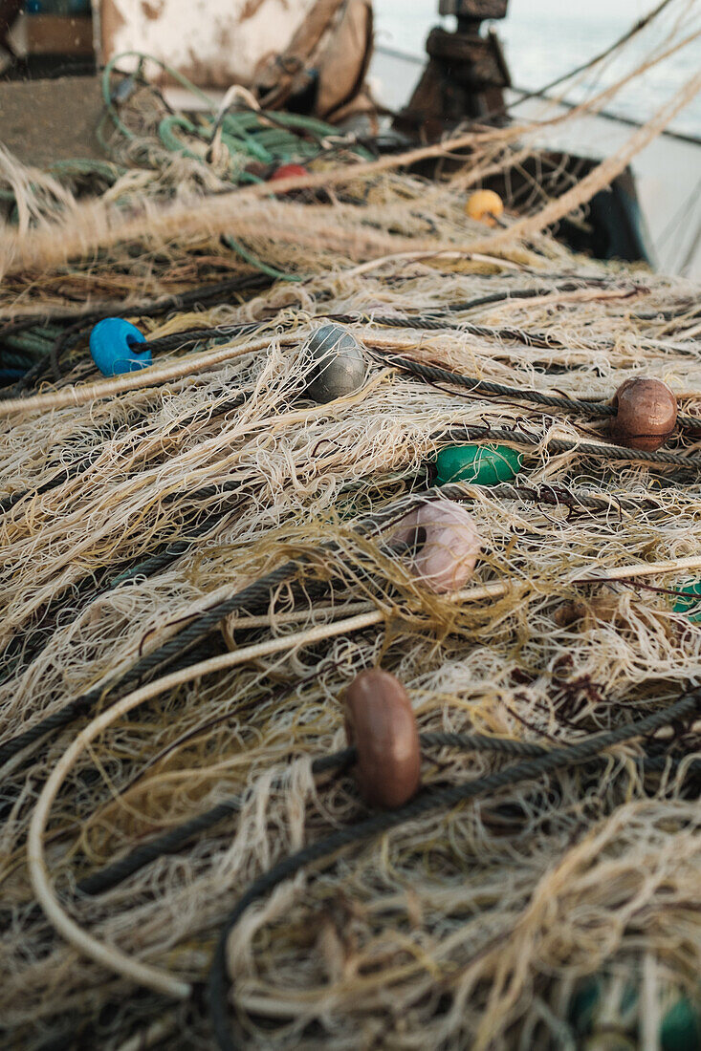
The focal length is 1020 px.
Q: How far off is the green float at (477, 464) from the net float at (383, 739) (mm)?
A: 377 mm.
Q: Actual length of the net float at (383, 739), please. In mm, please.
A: 101 mm.
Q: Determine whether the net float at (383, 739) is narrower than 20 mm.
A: No.
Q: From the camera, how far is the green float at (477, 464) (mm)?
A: 1015 mm.
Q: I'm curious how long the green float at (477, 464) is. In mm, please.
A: 85 mm.
